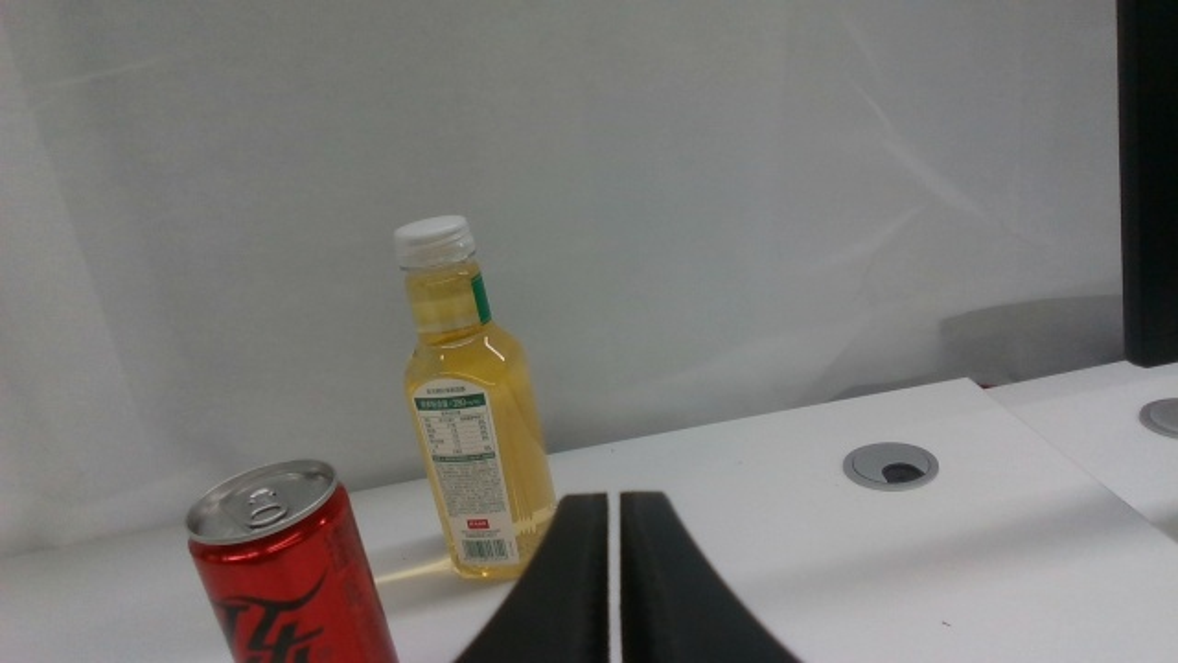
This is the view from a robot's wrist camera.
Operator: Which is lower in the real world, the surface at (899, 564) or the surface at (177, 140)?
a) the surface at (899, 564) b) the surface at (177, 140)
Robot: a) the surface at (899, 564)
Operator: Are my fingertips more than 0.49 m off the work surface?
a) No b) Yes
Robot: a) No
